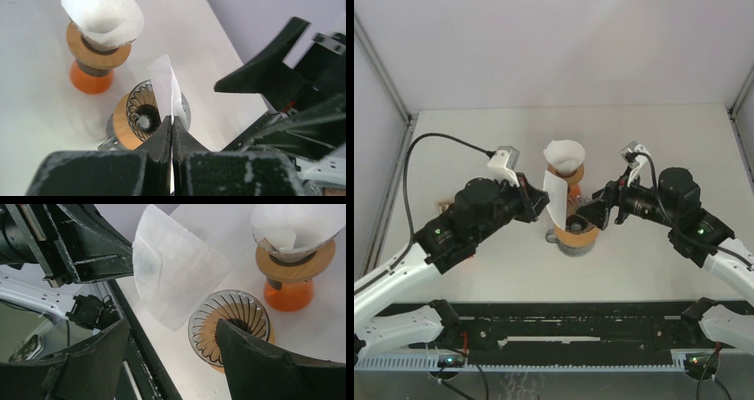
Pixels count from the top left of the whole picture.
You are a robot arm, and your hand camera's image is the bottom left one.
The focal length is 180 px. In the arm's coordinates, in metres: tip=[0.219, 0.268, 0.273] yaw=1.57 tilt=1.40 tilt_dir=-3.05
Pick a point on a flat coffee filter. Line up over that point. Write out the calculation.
Flat coffee filter: pixel (175, 277)
Going straight down, the gripper lands at: (237, 364)
Offset right in the picture ≈ -0.005 m
Offset up in the picture ≈ 0.057 m
Picture right, in the arm's axes = (cos(yaw), sin(yaw)) = (cos(1.57), sin(1.57)) = (0.001, 1.000)
Picture up, in the arm's axes = (-sin(yaw), cos(yaw)) = (-1.000, 0.001)
Move = offset right × picture right + offset up × picture up = -0.005 × (0.001, 1.000) + 0.057 × (-1.000, 0.001) = (-0.057, -0.005) m
New position = tip + move = (0.219, 0.268) + (-0.057, -0.005) = (0.162, 0.263) m
Distance to move = √((-0.057)² + (-0.005)²) = 0.057 m
Lined up before the move (within 0.02 m)? 0.057 ≥ 0.02, so no
